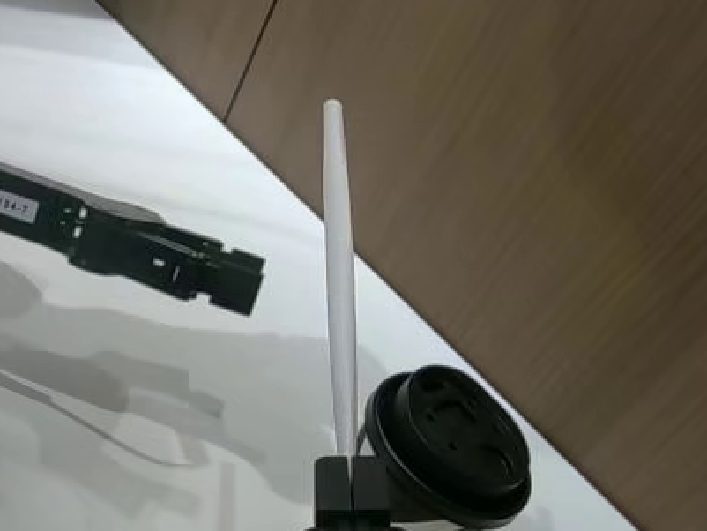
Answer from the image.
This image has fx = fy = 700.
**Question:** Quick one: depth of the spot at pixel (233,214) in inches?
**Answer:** 23.8

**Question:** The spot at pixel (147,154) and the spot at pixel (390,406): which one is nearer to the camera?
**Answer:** spot at pixel (390,406)

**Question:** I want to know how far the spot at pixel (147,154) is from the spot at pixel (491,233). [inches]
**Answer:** 12.0

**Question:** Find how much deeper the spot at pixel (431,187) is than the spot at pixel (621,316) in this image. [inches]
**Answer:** 3.4

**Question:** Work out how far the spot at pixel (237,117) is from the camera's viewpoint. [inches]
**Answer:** 28.7

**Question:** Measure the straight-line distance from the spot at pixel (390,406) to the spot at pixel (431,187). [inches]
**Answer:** 12.0

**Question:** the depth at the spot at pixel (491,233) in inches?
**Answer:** 22.5

